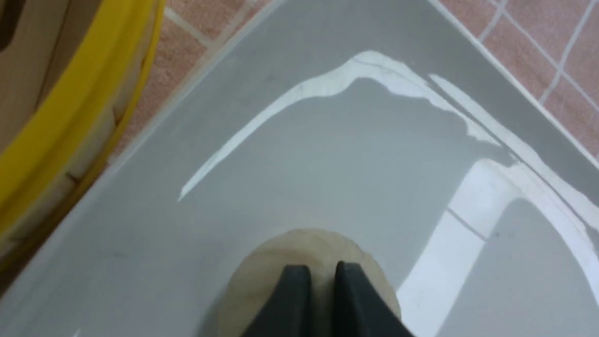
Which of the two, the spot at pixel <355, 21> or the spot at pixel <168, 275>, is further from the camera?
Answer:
spot at pixel <355, 21>
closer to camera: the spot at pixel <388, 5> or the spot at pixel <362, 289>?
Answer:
spot at pixel <362, 289>
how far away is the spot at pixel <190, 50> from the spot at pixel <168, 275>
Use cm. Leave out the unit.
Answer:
6.4
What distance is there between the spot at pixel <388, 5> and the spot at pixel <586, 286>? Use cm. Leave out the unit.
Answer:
13.1
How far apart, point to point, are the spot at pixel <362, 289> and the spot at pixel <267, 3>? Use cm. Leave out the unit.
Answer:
9.4
